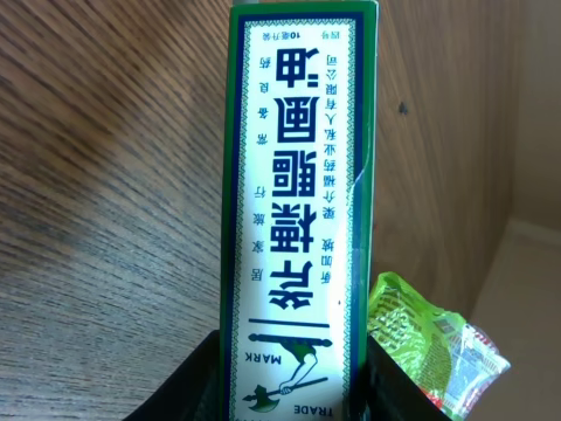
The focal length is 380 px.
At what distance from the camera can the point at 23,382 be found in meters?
0.104

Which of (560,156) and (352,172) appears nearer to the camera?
(352,172)

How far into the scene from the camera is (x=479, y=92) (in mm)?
355

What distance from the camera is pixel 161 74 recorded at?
10.9cm

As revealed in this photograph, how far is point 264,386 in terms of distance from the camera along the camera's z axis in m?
0.074

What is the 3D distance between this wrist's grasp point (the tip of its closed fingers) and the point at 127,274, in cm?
5.7

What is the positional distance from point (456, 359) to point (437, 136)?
193mm

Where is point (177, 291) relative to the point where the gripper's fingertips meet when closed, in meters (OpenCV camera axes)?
(-0.039, -0.006, 0.041)

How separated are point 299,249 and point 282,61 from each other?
1.49 inches

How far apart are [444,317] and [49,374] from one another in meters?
0.274

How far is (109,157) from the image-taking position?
0.341ft

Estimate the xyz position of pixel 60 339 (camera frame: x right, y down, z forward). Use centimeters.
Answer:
(-6.2, 3.6, 10.8)

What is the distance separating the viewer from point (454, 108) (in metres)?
0.309

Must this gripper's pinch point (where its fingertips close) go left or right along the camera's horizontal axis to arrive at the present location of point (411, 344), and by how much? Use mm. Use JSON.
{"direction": "right", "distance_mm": 87}

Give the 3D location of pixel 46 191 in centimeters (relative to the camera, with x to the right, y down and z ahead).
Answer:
(-5.8, -0.5, 9.5)

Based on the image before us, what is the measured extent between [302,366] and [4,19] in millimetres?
93

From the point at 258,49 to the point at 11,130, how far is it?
0.058m

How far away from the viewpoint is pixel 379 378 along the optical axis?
6.8 cm

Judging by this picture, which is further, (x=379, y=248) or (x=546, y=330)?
(x=546, y=330)

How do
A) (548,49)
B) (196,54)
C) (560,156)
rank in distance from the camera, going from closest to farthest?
1. (196,54)
2. (548,49)
3. (560,156)

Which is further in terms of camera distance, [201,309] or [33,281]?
[201,309]

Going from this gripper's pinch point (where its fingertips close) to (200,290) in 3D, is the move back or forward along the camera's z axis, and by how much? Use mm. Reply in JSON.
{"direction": "forward", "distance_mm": 50}

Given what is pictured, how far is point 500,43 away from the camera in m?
0.363

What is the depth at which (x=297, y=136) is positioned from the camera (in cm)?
7.5

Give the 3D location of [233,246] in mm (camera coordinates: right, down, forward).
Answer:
(-9, 7, 75)

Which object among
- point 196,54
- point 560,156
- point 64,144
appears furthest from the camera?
point 560,156

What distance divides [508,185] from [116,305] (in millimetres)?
690
